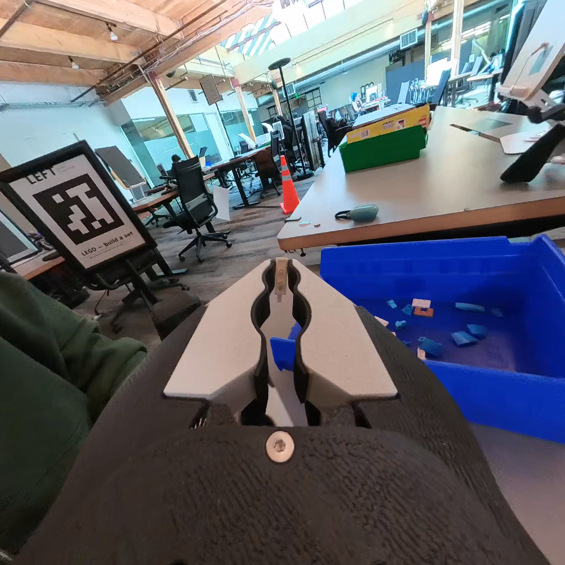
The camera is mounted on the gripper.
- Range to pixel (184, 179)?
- 235.6 cm
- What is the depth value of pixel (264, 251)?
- 251.0 cm
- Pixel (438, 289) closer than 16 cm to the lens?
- No
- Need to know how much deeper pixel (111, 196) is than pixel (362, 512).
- 63.0 cm
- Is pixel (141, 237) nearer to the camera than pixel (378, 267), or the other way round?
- Pixel (378, 267)
